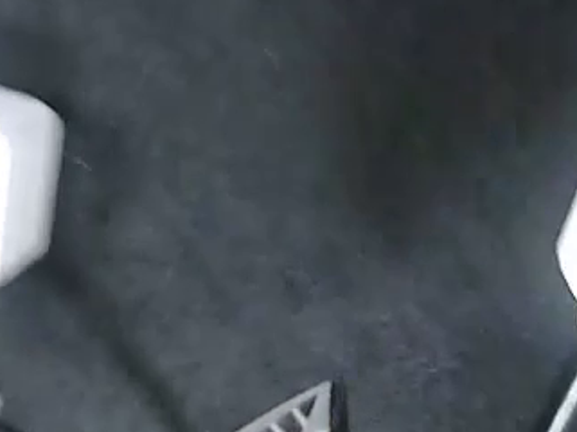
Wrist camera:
What's the camera's distance to point <27, 195>? No need to be exact. -> 0.14 metres
i need the depth for point <263, 150>
No need to be exact. -> 0.15 metres
Give me the range from the camera to point <563, 35>. No need to be exact. -> 0.13 metres
Of the two, point <60, 357> and point <392, 0>, which is closest to the camera? -> point <392, 0>
distance from camera to point <376, 49>? No need to be exact. -> 0.14 metres
